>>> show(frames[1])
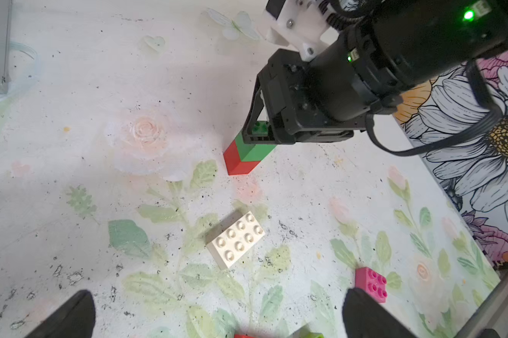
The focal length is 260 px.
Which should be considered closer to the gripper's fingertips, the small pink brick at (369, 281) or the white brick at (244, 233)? The white brick
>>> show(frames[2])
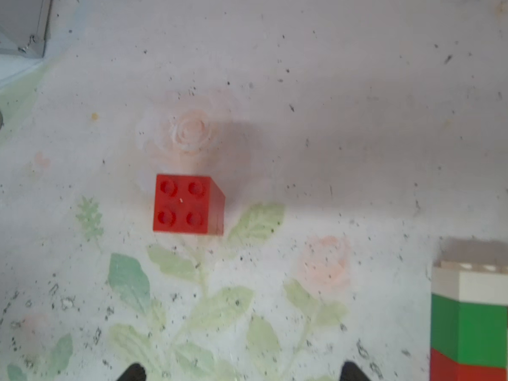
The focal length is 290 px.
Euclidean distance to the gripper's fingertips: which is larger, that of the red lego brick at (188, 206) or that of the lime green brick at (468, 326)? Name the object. The lime green brick
